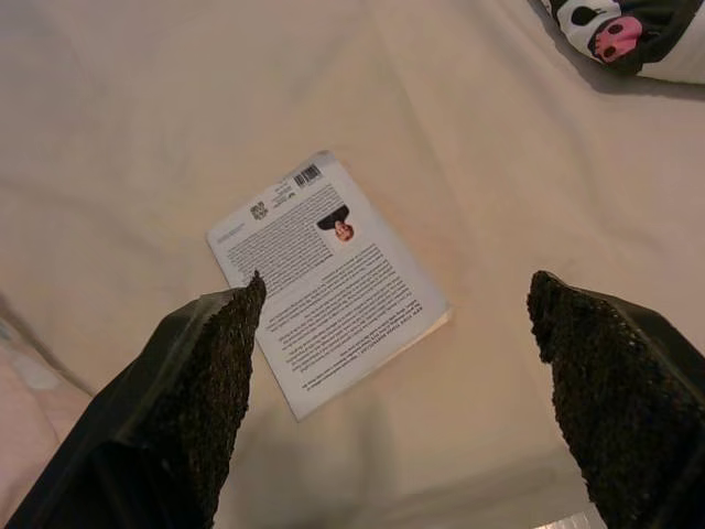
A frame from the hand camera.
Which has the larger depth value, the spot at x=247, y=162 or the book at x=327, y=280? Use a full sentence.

Ranking the spot at x=247, y=162 and the book at x=327, y=280 by depth, the farther comes out as the spot at x=247, y=162.

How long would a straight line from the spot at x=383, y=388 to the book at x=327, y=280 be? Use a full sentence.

The distance separating the spot at x=383, y=388 and the book at x=327, y=280 is roughly 98 millimeters.

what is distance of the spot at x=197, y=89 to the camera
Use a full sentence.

The estimated depth of the spot at x=197, y=89 from the camera is 499 millimeters.

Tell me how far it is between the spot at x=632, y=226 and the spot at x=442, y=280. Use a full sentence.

The real-world distance between the spot at x=632, y=226 and the spot at x=442, y=280 is approximately 160 millimeters.

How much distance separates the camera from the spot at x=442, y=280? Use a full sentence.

The estimated depth of the spot at x=442, y=280 from the camera is 356 millimeters.

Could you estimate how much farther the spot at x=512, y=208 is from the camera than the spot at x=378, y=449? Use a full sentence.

The distance from the camera to the spot at x=512, y=208 exceeds that to the spot at x=378, y=449 by 60 millimeters.

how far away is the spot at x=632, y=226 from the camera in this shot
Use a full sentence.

Seen from the camera, the spot at x=632, y=226 lies at a depth of 352 millimeters.

